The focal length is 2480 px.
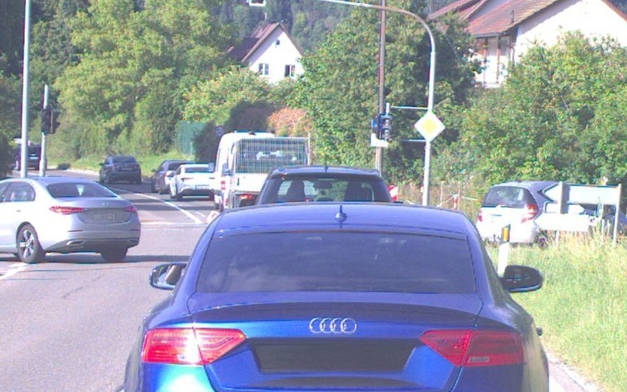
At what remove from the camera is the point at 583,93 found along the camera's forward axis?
226ft

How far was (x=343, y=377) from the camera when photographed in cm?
985

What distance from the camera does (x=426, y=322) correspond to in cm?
967

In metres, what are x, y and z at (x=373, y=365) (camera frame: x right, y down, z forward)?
(0.24, 0.66, 9.77)

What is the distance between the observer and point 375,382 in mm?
9714

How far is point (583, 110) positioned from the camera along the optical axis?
6222 centimetres

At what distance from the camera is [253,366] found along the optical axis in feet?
32.0

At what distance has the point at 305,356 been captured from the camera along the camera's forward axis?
9767 millimetres

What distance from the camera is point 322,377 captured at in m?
9.63

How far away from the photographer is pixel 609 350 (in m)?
19.9
